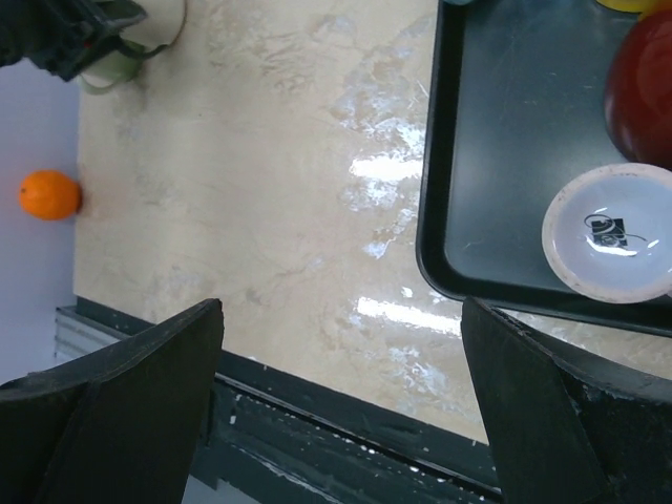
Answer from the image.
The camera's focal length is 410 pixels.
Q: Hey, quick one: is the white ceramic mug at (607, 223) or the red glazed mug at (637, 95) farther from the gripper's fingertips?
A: the red glazed mug
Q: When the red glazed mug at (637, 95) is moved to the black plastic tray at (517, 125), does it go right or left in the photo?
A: left
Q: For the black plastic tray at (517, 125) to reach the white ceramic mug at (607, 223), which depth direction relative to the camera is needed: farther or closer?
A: closer
